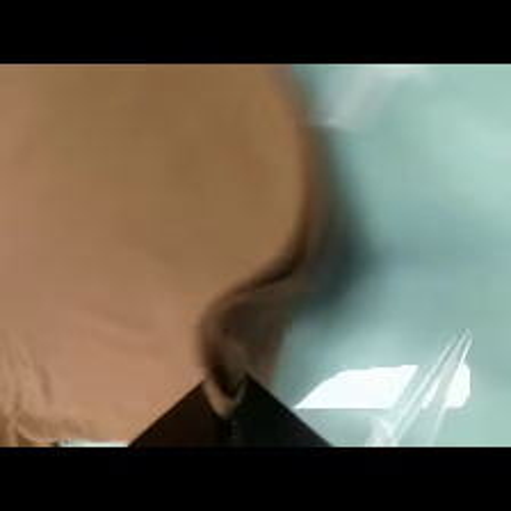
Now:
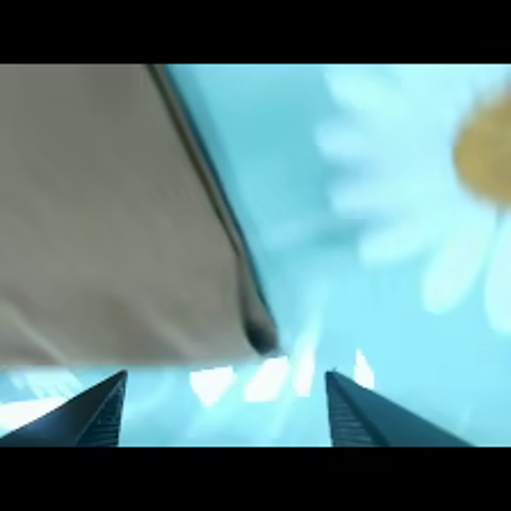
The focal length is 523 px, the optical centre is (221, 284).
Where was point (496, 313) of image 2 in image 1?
out of view
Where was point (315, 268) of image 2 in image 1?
out of view
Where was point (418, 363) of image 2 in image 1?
out of view
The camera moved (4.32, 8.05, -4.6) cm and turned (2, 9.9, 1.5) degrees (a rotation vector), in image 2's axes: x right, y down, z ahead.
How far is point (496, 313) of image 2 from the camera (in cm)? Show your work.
In image 1: out of view, so can't triangulate
Depth: about 18.6 cm
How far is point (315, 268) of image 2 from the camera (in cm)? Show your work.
In image 1: out of view, so can't triangulate
Depth: about 21.4 cm
